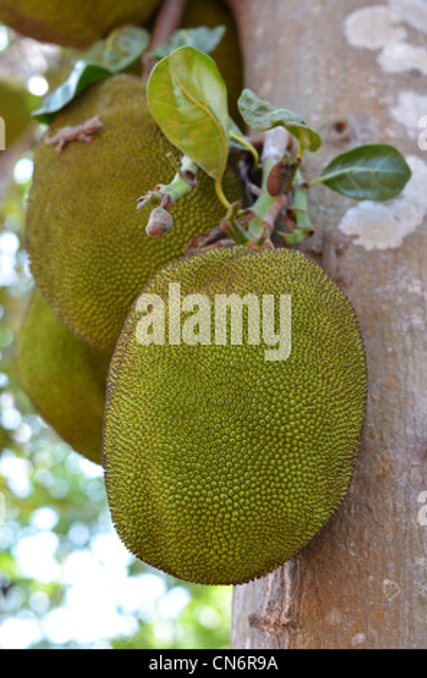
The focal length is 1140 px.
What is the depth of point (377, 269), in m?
1.183
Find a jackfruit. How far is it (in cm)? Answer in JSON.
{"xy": [232, 416], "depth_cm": 97.6}
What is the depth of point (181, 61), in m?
1.112
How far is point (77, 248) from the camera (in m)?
1.267
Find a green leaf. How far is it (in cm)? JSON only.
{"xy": [192, 107], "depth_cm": 114.6}
